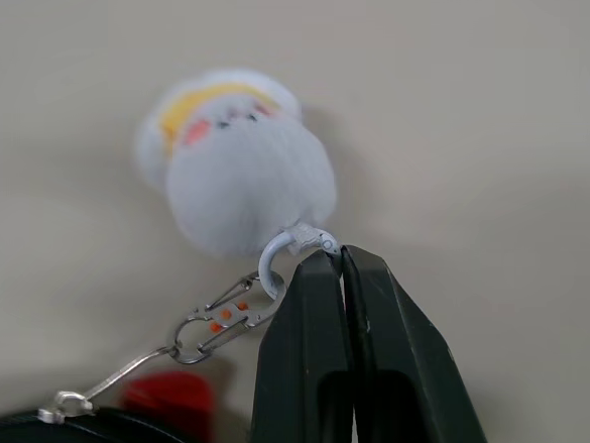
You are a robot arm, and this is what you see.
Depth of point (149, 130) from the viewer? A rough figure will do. Relative to the camera, point (149, 130) sits at a depth of 130 mm.
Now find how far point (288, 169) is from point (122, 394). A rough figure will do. Point (288, 169) lies at a distance from point (122, 394) of about 85 mm.
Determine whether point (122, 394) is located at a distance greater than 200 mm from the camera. no
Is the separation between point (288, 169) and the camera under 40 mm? no
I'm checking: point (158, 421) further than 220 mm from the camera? no
